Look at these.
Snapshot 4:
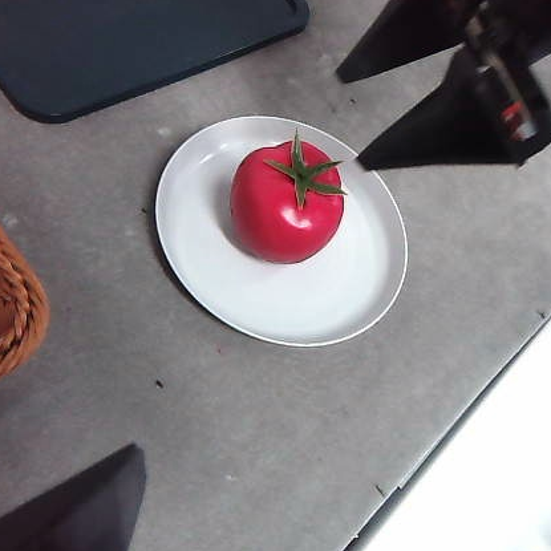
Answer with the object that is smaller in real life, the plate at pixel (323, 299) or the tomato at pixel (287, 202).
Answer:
The tomato
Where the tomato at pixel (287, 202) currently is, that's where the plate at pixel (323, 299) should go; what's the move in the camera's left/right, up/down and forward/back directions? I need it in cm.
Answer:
Left: 2.1 centimeters, up: 6.2 centimeters, back: 4.7 centimeters
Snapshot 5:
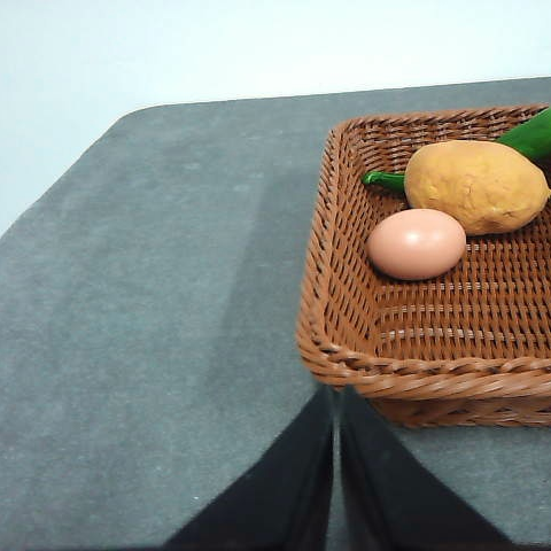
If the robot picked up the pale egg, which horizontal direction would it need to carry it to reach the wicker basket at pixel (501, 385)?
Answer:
Right
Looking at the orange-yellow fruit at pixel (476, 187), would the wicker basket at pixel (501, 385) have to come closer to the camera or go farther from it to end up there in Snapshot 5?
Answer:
Farther
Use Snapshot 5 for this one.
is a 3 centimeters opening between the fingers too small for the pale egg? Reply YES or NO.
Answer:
YES
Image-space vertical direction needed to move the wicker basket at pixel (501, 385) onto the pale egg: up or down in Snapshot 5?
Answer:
Up
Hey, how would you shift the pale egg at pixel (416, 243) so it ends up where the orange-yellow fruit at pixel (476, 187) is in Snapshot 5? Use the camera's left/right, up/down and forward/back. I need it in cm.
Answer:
Right: 4.1 centimeters, up: 3.7 centimeters, forward: 2.2 centimeters
